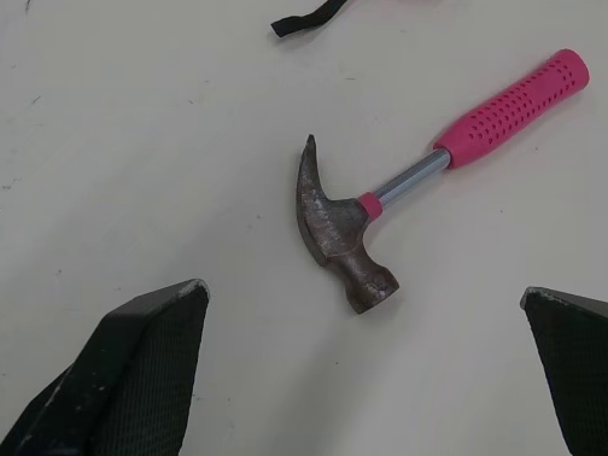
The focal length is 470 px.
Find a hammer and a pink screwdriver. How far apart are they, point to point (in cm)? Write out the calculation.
Hammer: at (331, 224), depth ≈ 18.7 cm
Pink screwdriver: at (479, 132), depth ≈ 21.5 cm
Gap across the image ≈ 8.2 cm
Depth gap = 21.5 − 18.7 = 2.8 cm
Total distance = √(gap across the image² + depth gap²) = √(8.2² + 2.8²) = 8.7 cm
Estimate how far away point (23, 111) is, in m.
0.182
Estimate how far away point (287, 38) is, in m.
0.219
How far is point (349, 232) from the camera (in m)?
0.186
